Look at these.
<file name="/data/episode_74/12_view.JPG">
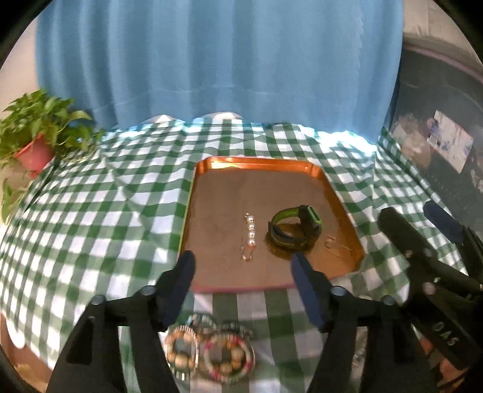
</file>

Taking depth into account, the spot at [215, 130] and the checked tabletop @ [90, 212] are 14.9 in apart.
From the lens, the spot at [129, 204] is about 10.6 in away.
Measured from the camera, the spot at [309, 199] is 12.4 in away.
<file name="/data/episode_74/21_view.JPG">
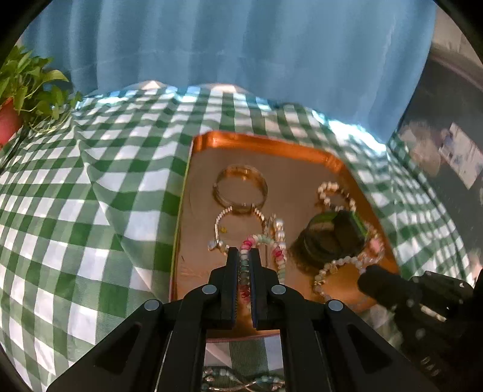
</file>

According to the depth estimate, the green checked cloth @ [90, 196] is 6.3 in from the camera.
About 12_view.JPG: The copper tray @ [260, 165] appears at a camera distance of 14.4 in.
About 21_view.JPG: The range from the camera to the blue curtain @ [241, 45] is 12.7 in.
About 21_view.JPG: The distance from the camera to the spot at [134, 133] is 9.6 in.
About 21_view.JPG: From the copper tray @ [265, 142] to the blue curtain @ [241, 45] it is 11.4 in.
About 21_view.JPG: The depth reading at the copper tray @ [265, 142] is 10.7 in.
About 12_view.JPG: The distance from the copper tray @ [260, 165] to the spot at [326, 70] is 12.8 in.
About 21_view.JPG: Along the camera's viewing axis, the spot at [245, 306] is 5.1 in out.
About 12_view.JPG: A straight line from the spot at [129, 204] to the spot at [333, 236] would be 13.0 in long.
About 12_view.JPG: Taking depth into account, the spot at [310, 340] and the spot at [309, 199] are 9.0 in apart.
